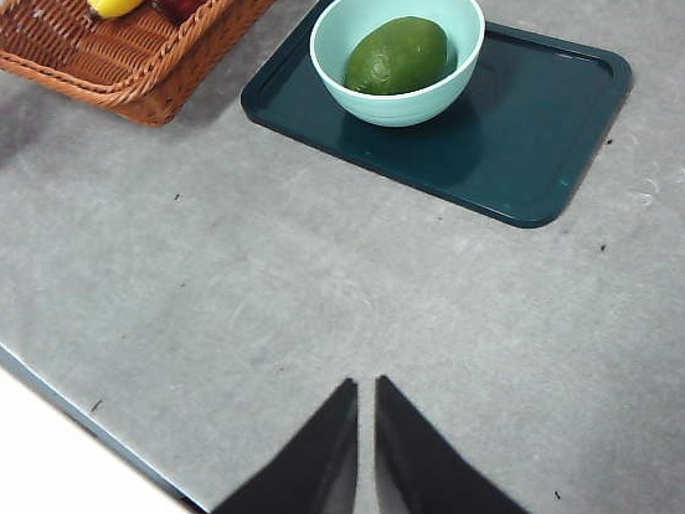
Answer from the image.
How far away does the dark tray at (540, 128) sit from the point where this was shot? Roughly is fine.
approximately 395 mm
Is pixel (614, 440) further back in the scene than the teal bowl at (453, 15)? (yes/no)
no
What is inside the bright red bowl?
The bowl is light teal rather than red, and it holds a green fruit that looks like an avocado.
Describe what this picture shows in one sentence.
A mottled gray tabletop holds a dark teal tray with a light teal bowl containing a green avocado-like fruit, next to a brown wicker basket with fruit, with dark gripper fingers at the bottom edge.
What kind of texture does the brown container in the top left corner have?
A woven wicker texture
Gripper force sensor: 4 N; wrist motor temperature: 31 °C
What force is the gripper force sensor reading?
The gripper force sensor reads 4 N.
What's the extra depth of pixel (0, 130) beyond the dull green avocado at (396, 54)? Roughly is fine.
approximately 118 mm
